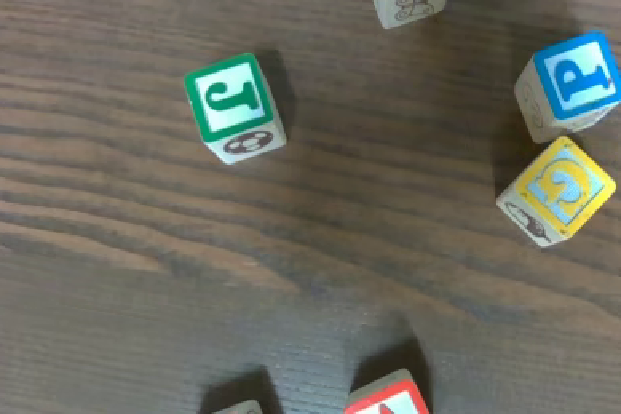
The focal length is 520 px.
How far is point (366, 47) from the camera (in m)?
0.234
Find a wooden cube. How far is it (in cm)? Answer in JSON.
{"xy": [562, 189], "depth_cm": 20.0}
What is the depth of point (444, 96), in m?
0.233
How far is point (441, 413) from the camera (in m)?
0.228
